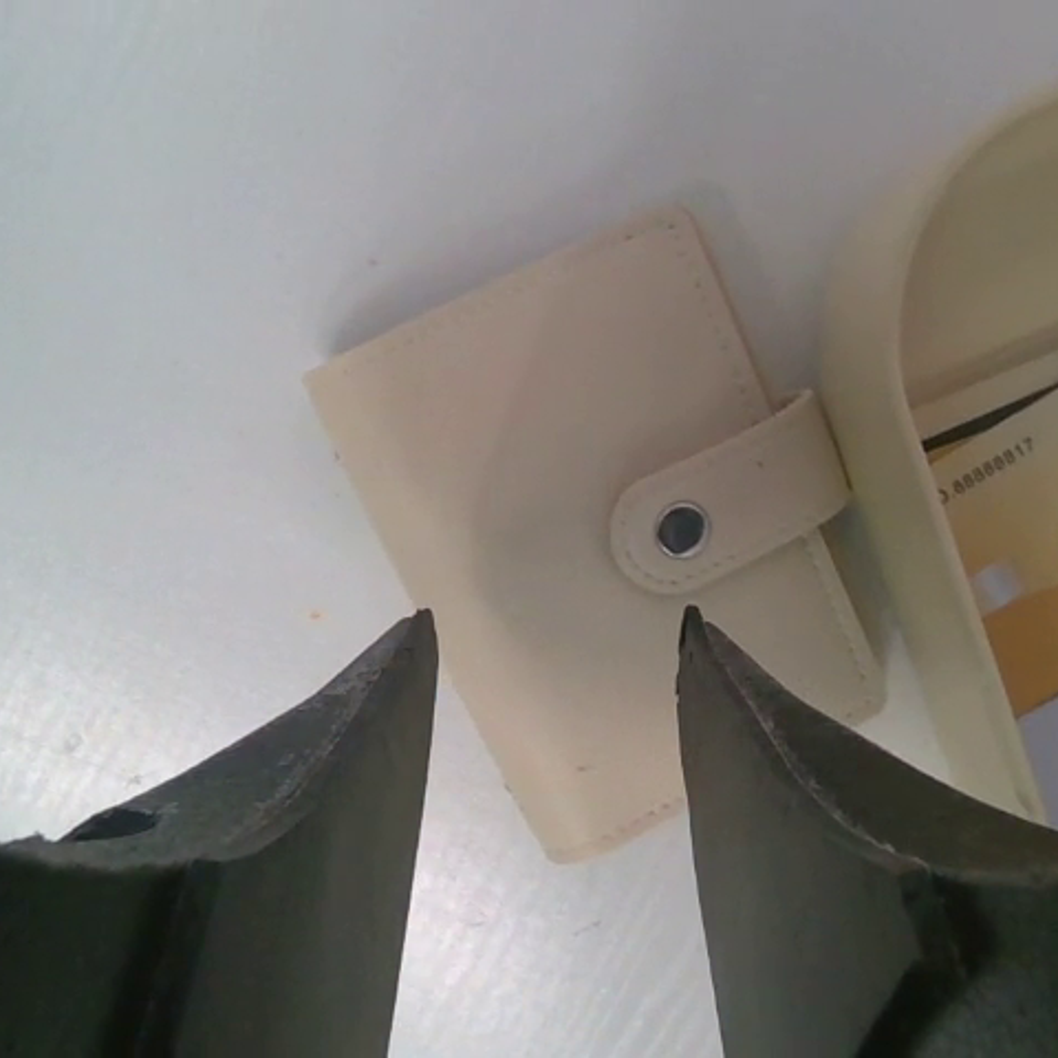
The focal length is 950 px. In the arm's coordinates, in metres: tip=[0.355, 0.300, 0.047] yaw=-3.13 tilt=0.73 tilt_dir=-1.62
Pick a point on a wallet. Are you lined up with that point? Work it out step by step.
Wallet: at (594, 483)
Going straight down, the gripper lands at: (549, 600)
Offset right in the picture: about 0.008 m
Offset up in the picture: about 0.022 m
Picture right, in the arm's axes = (cos(yaw), sin(yaw)) = (cos(-3.13), sin(-3.13)) = (-1.000, -0.012)
Picture up, in the arm's axes = (-sin(yaw), cos(yaw)) = (0.012, -1.000)
Move = offset right * picture right + offset up * picture up = 0.008 * (-1.000, -0.012) + 0.022 * (0.012, -1.000) = (-0.008, -0.022) m
Goal = tip + move = (0.355, 0.300) + (-0.008, -0.022) = (0.347, 0.278) m
Length of the move = sqrt((-0.008)^2 + (-0.022)^2) = 0.023 m
Lined up (within 0.02 m)? 0.023 >= 0.02, so no
